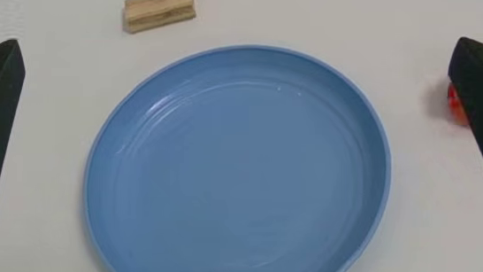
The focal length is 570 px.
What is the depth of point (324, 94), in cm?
40.2
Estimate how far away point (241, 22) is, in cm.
48.8
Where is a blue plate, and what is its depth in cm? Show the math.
Location: (238, 165)
Edges: (85, 182), (388, 182)
Apparent size = 388 - 85 = 303 px
Physical size ≈ 19.6 cm
Distance = focal length * physical size / apparent size = 570 * 19.6 / 303 = 36.9 cm
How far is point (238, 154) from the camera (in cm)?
39.5
